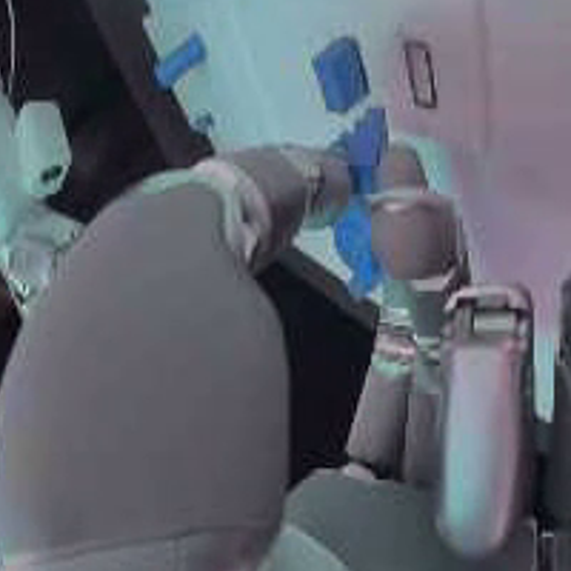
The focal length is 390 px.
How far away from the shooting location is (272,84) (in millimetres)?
228

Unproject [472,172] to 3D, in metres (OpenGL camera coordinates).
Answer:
(0.081, 0.039, -0.152)

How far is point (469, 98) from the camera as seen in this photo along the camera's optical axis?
12.6cm

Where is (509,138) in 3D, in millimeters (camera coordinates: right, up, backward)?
(85, 45, -126)

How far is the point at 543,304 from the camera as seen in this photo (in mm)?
165

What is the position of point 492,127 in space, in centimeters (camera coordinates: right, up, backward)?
(8.0, 4.9, -13.0)

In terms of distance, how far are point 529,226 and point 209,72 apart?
0.24 m

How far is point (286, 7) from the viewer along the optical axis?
0.17 meters

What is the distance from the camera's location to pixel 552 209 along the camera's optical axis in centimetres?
12.9

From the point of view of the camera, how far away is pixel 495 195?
0.490 ft

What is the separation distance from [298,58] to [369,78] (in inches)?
2.10

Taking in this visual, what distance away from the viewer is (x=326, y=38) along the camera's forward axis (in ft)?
0.54

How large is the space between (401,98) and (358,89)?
0.064 ft

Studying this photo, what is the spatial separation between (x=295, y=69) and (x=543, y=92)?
0.443ft

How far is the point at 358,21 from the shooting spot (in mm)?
145

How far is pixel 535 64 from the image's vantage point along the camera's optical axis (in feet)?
0.33
